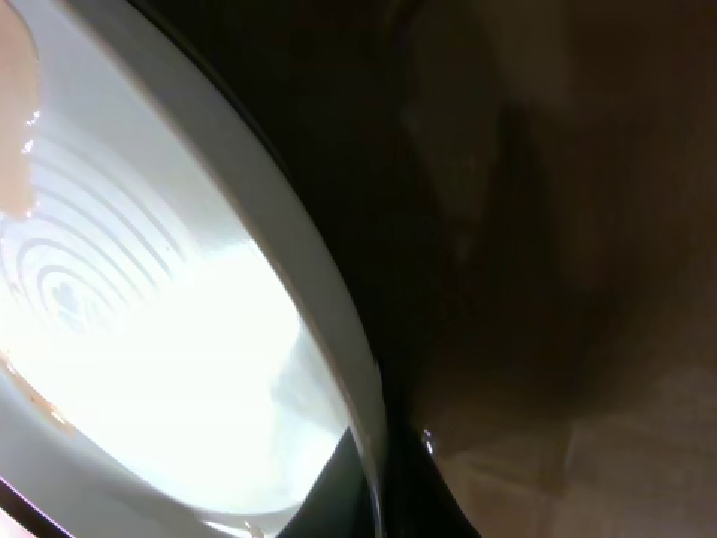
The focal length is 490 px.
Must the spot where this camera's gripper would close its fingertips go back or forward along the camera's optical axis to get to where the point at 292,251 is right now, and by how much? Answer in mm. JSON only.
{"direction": "back", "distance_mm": 21}

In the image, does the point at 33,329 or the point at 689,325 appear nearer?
the point at 689,325

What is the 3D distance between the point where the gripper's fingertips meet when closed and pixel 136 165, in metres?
0.072

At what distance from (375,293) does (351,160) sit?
25 millimetres

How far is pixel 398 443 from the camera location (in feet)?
0.268

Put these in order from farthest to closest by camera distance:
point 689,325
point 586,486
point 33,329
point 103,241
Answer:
point 33,329 → point 103,241 → point 586,486 → point 689,325

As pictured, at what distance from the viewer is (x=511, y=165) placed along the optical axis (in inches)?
2.55

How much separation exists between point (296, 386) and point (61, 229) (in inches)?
2.73

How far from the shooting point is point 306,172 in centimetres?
8.2

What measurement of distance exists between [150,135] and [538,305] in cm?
7.3

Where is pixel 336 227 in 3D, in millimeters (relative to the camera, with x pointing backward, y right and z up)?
(-84, -4, 7)

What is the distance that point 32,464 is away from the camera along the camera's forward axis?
0.173 m

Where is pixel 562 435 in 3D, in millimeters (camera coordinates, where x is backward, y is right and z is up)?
(-83, 36, -29)

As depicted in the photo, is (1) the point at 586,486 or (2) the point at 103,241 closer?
(1) the point at 586,486

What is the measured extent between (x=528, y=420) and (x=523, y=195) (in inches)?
1.69

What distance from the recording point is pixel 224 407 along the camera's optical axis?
0.126 metres

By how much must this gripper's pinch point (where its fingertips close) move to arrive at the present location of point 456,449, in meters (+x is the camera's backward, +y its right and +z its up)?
(-0.002, 0.016, -0.002)

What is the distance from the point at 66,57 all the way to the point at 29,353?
0.373 ft

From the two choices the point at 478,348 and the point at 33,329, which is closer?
the point at 478,348

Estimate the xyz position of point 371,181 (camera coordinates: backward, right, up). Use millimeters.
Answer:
(-76, 2, 14)

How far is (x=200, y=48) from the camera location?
8.0cm

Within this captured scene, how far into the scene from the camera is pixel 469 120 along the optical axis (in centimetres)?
6.4

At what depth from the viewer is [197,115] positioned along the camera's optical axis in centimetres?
6.8

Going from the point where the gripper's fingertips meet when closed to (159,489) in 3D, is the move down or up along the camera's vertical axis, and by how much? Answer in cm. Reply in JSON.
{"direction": "down", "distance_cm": 4.1}

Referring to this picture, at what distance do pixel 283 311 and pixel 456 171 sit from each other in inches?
1.80

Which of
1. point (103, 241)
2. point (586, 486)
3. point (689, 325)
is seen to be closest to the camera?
point (689, 325)

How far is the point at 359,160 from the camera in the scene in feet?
0.247
